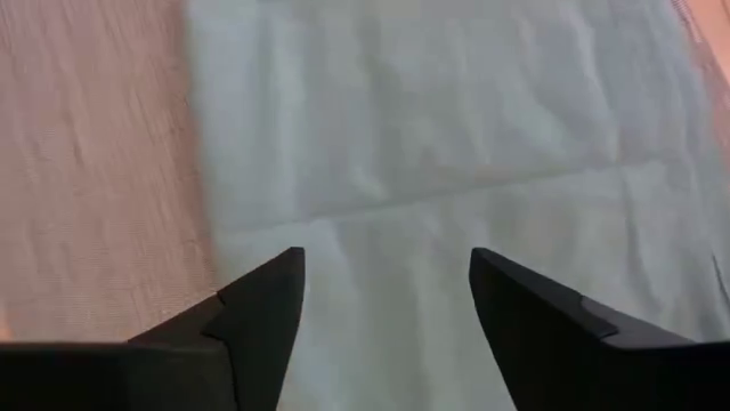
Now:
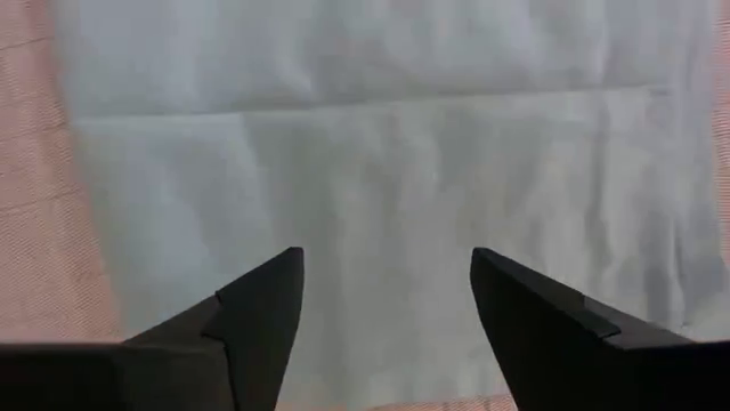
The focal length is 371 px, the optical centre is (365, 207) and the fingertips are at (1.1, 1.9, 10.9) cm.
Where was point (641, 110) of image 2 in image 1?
[659, 175]
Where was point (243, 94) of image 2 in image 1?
[331, 201]
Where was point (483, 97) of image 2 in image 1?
[520, 182]
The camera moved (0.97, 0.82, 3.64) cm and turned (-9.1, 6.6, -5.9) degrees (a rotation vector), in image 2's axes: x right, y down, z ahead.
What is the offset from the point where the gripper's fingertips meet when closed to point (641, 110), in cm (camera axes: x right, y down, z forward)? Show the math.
Same point in image 1: (659, 175)
Lens distortion: small
Without the rotation = (659, 175) rotated by (9.1, -6.6, 5.9) degrees = (604, 146)
Parallax in x = 604 − 641 = -37 px
Pixels from centre = 604 − 365 = 239 px
Depth = (focal length × move right − pixels from centre × move ahead) ÷ parallax = (371 × 0.97 − 239 × 3.64) ÷ (-37) = (359.87 − 869.96) ÷ (-37) = -510.09 ÷ (-37) = 13.8 cm
Right of the camera ≈ 10.4 cm
Down from the camera ≈ -3.7 cm
Offset = (right, down, depth) − fingertips = (10.4, -3.7, 13.8) − (1.1, 1.9, 10.9) = (9.3, -5.6, 2.9) cm
Between the fingers? no
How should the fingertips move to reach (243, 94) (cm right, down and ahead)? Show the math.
Same point in image 1: (331, 201)
Lens distortion: small
Without the rotation = (331, 201) rotated by (9.1, -6.6, 5.9) degrees = (290, 135)
Parallax in x = 290 − 243 = 47 px
Pixels from centre = 290 − 365 = -75 px
Depth = (focal length × move right − pixels from centre × move ahead) ÷ parallax = (371 × 0.97 − (-75) × 3.64) ÷ 47 = (359.87 − (-273)) ÷ 47 = 632.87 ÷ 47 = 13.5 cm
Right of the camera = (x − centre x) × depth ÷ focal length = (243 − 365) × 13.5 ÷ 371 = -4.4 cm
Down from the camera = (y − centre y) × depth ÷ focal length = (94 − 207) × 13.5 ÷ 371 = -4.1 cm
Offset = (right, down, depth) − fingertips = (-4.4, -4.1, 13.5) − (1.1, 1.9, 10.9) = (-5.5, -6.0, 2.6) cm
Between the fingers? no
